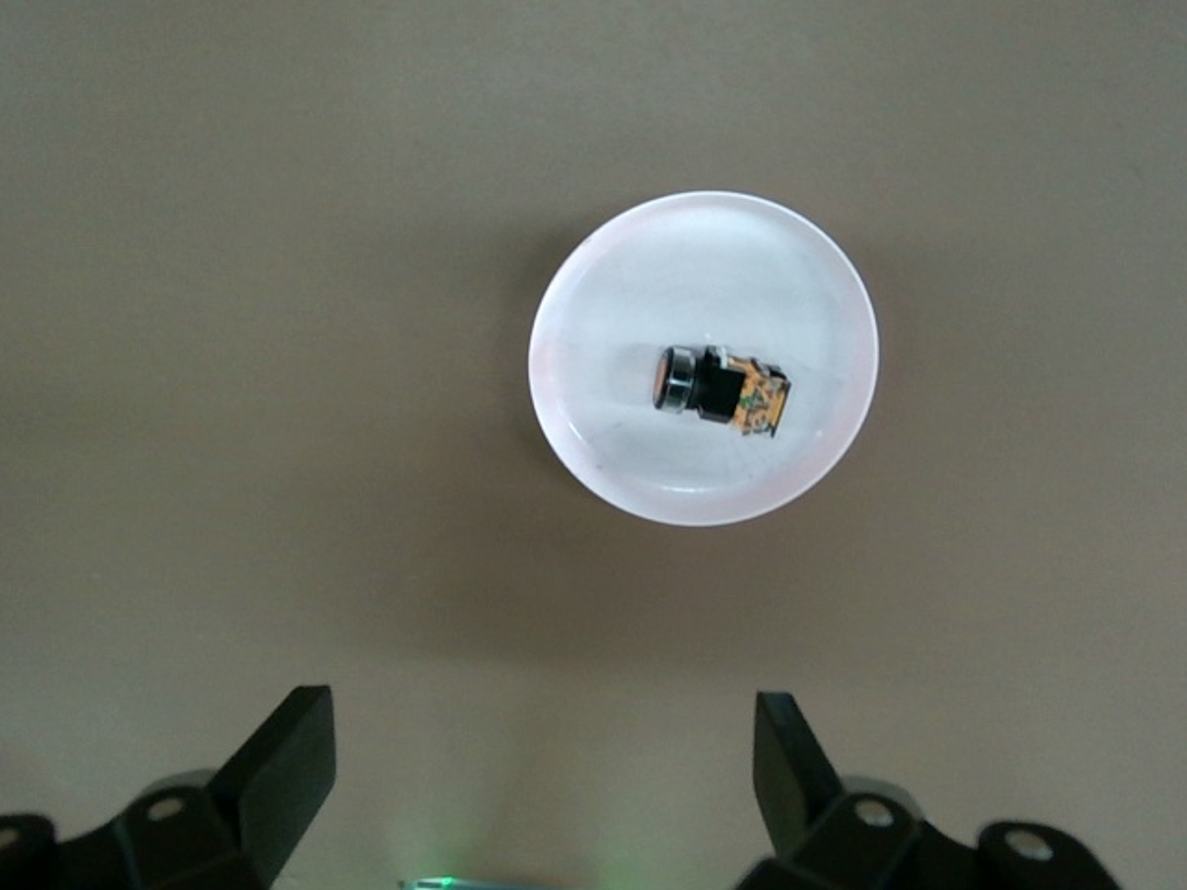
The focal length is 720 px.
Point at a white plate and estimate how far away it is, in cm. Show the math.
Position in the image: (731, 269)
Edge pixels: (529, 357), (876, 357)
Size in the image = 876 − 529 = 347 px
Actual size ≈ 18.4 cm
Depth = focal length × actual size ÷ size in the image = 720 × 18.4 ÷ 347 = 38.2 cm
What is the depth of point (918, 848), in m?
0.099
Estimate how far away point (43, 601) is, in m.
0.493
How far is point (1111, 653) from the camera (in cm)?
46.2
